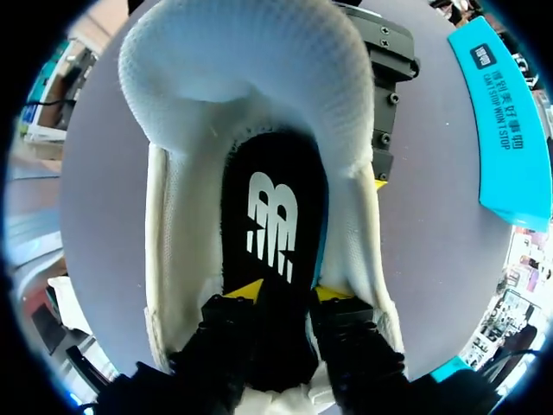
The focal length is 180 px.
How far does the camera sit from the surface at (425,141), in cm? Estimated at 13.5 cm.
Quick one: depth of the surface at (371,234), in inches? It's roughly 2.7 in from the lens.
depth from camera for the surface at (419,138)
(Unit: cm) The camera is 13.4 cm from the surface at (419,138).
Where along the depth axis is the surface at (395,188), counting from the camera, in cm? The camera is 13.7 cm from the surface at (395,188).
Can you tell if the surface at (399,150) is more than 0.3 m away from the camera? no
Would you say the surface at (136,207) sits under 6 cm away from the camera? no
